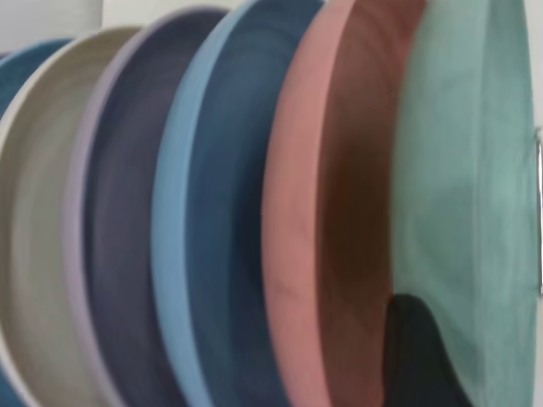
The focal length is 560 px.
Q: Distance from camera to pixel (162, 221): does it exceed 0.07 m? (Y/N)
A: Y
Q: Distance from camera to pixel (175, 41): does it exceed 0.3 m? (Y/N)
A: N
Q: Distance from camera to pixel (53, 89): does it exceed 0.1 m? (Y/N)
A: Y
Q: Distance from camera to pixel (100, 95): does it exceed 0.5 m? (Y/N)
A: N
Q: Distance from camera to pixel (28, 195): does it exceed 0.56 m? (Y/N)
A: N
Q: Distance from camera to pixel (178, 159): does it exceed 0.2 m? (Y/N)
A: N
